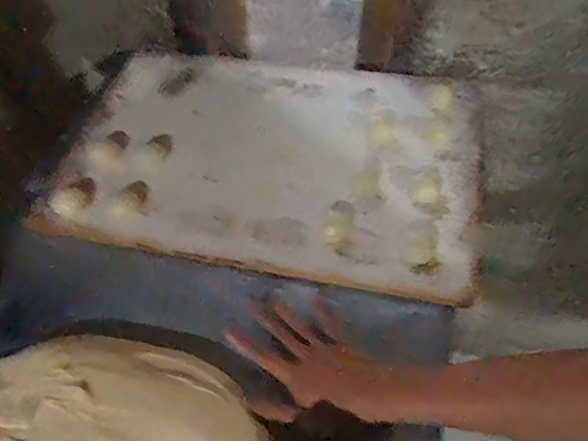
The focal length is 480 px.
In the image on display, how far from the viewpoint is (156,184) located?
693 mm

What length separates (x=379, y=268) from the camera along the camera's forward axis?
0.616m

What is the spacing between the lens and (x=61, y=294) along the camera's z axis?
0.619m

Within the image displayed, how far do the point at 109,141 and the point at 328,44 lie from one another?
0.449 meters

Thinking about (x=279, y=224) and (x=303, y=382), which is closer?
(x=303, y=382)

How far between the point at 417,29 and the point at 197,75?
37.1 cm

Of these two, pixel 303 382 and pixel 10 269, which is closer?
pixel 303 382

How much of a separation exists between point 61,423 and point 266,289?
0.269 m

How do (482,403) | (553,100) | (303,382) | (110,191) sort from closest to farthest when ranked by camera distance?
(482,403) → (303,382) → (110,191) → (553,100)

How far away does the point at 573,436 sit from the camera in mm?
412

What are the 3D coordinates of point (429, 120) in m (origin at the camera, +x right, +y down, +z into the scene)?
(0.204, -0.150, 0.768)

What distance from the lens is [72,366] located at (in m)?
0.488

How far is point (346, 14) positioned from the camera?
34.72 inches

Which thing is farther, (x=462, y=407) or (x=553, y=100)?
(x=553, y=100)

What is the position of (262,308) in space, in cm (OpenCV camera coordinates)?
(-3.8, 10.7, 57.3)

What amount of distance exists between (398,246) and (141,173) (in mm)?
379

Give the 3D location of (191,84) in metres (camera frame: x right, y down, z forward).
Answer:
(-0.178, -0.235, 0.847)

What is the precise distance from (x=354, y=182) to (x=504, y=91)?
1.086ft

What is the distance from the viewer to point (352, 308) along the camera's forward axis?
1.901ft

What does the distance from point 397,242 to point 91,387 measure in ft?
1.329

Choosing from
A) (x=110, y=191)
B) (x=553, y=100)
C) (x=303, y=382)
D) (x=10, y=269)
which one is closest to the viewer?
(x=303, y=382)

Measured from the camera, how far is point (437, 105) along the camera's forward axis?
2.552 feet

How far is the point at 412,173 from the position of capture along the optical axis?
0.698m
